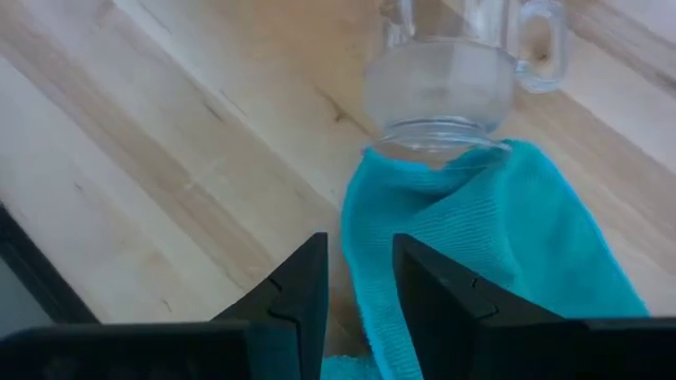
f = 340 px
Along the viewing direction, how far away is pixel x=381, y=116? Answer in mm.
155

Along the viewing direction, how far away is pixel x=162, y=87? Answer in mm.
215

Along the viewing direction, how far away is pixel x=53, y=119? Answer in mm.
219

